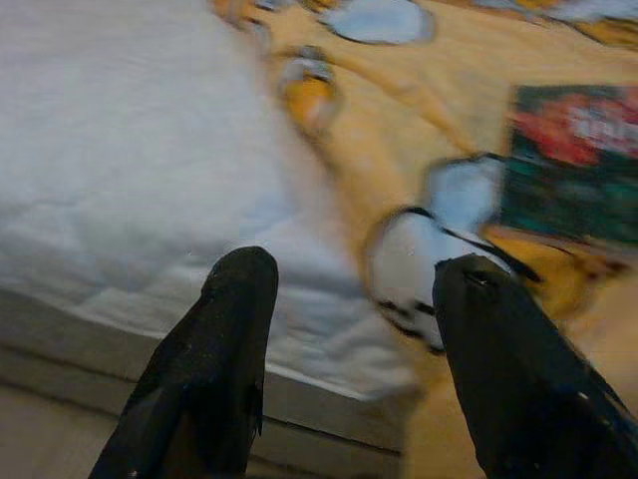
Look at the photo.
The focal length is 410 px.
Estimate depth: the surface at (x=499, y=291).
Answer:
about 77mm
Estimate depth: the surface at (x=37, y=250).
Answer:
about 377mm
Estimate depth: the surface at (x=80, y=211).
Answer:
about 367mm
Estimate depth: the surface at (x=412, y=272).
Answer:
about 249mm
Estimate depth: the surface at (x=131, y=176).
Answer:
about 372mm
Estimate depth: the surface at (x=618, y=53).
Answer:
about 380mm
